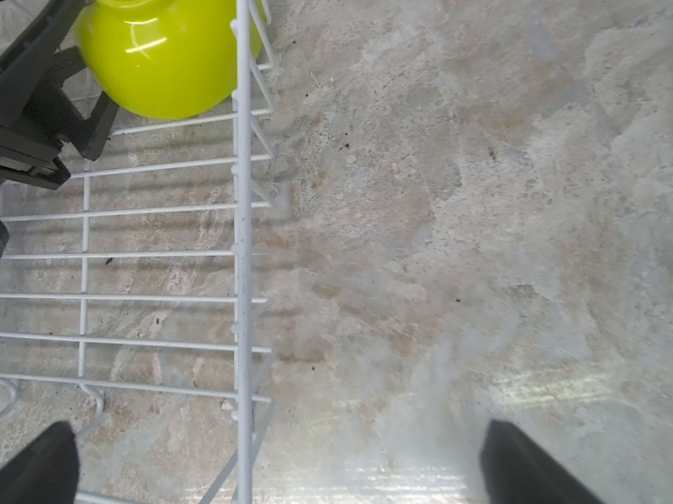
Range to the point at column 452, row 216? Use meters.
0.243 m

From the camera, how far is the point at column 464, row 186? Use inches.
9.5 in

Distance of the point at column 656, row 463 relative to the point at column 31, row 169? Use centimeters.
33.5 cm

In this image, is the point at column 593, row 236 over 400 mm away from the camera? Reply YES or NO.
NO

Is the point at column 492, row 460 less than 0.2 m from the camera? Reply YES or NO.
YES

